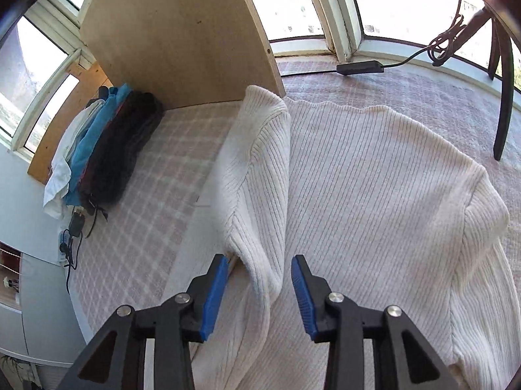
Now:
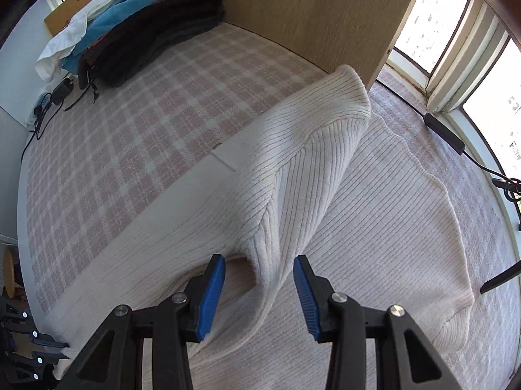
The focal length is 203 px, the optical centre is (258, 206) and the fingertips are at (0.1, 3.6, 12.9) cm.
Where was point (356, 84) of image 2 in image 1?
[262, 93]
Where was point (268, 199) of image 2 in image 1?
[233, 209]
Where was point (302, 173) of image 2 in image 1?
[256, 181]
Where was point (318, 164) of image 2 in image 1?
[263, 167]
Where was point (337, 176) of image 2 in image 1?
[280, 166]
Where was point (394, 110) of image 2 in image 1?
[312, 86]
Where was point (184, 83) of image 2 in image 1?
[162, 172]
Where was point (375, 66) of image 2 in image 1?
[269, 69]
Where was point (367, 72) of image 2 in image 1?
[269, 78]
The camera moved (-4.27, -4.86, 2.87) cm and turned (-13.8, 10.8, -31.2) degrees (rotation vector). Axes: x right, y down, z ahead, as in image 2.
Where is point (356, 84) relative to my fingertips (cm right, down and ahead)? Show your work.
In image 1: (262, 93)
Lens distortion: too large to triangulate
Depth by eye ≈ 15.8 cm
Right of the camera ≈ 9.8 cm
Down from the camera ≈ -12.2 cm
From the fingertips = (right, down, depth) - fingertips = (9.8, -12.2, 15.8) - (0.1, 3.6, 12.9) = (9.7, -15.8, 2.9) cm
If I closed now, would that point be between the fingertips? no
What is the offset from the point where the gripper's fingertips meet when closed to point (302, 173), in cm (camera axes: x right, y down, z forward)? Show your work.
In image 1: (256, 181)
Lens distortion: small
Corrected for the turn = (256, 181) rotated by (13.8, -10.8, 31.2) degrees = (246, 123)
Disparity in x = 246 - 302 = -56 px
Pixels from centre = 246 - 258 = -12 px
Depth = (focal length × move right - pixels from centre × move ahead) / disparity = (203 × (-4.27) - (-12) × 2.87) / (-56) = (-866.81 - (-34.44)) / (-56) = -832.37 / (-56) = 14.9 cm
Right of the camera = (x - centre x) × depth / focal length = (302 - 258) × 14.9 / 203 = 3.2 cm
Down from the camera = (y - centre y) × depth / focal length = (173 - 206) × 14.9 / 203 = -2.4 cm
From the fingertips = (right, down, depth) - fingertips = (3.2, -2.4, 14.9) - (0.1, 3.6, 12.9) = (3.1, -6.0, 2.0) cm
If I closed now, would that point be between the fingertips? no
